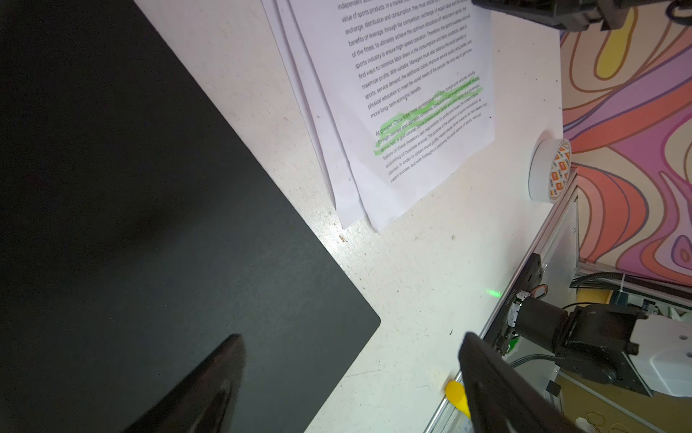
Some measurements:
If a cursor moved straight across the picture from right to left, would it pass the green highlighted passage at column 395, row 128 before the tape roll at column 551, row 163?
No.
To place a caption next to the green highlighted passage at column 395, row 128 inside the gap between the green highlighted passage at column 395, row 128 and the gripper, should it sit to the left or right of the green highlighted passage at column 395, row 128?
Left.
